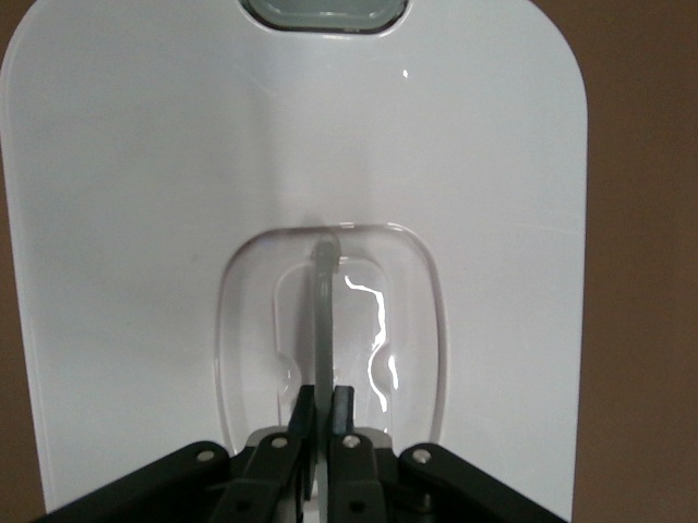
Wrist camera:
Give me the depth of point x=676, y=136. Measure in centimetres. 36.7
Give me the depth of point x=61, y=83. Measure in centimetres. 14.7
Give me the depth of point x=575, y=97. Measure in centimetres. 17.9
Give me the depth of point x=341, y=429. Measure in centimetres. 12.8
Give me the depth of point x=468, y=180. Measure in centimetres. 17.7
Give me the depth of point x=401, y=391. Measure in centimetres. 18.5
